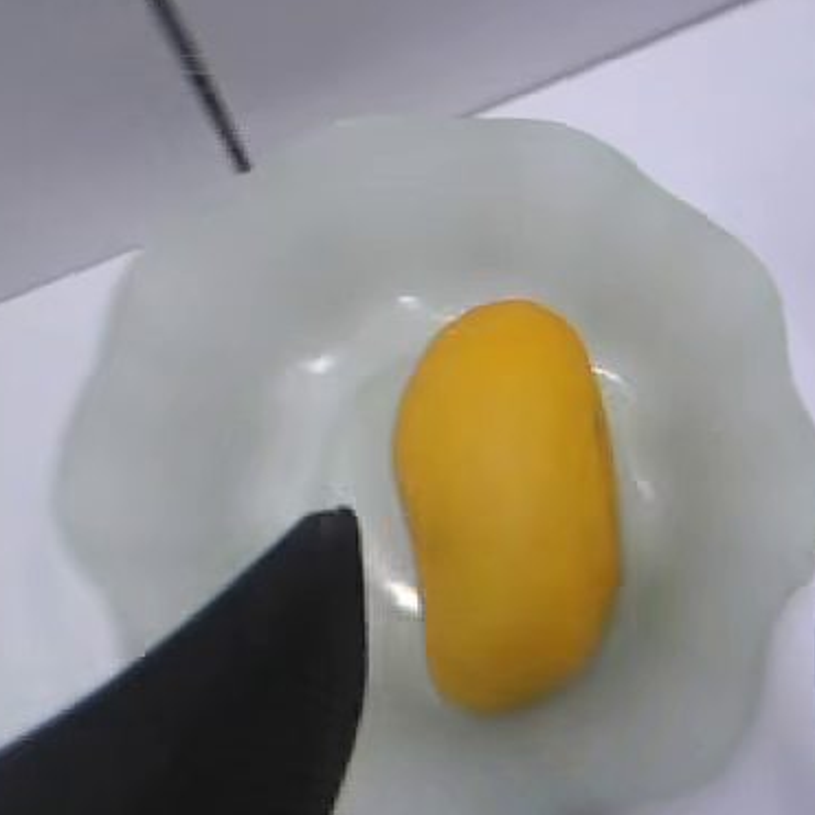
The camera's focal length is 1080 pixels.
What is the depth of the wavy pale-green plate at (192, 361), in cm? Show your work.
Real span ≈ 22.0 cm
Edge pixels: (160, 234), (762, 709)
Span in the image = √((762 − 160)² + (709 − 234)²) = 767 px
Distance from the camera = focal length × real span / span in the image = 1080 × 22.0 / 767 = 31.0 cm
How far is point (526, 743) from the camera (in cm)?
29.4
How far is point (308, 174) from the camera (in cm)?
33.4
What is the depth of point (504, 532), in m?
0.300
